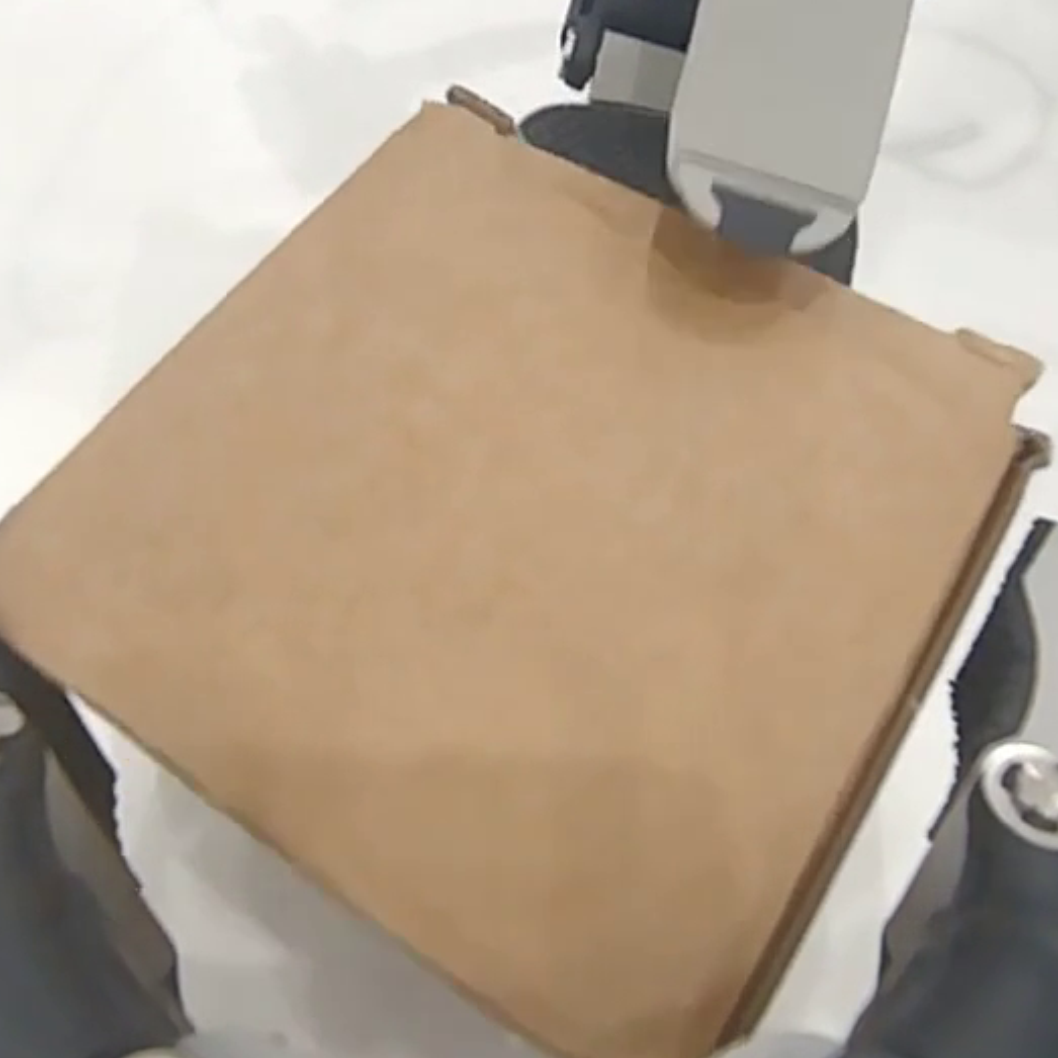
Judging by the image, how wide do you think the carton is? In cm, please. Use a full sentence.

The physical width of the carton comes out to 8.3 centimetres.

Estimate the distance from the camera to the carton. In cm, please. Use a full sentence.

The carton appears at a camera distance of 9.6 centimetres.

